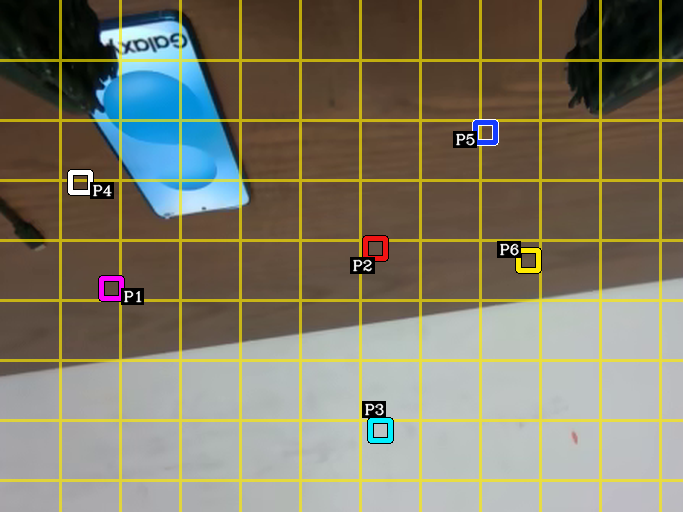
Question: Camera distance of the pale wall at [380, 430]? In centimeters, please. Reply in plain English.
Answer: Somewhere near 57.0 cm.

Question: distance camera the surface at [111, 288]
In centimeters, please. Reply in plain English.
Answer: The camera is 48.3 cm from the surface at [111, 288].

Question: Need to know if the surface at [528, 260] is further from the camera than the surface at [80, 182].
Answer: yes

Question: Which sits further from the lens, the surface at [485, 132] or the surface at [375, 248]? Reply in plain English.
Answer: The surface at [375, 248] is the farther one.

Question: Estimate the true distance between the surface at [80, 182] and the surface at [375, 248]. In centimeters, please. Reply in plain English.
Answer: 25.4 cm or so.

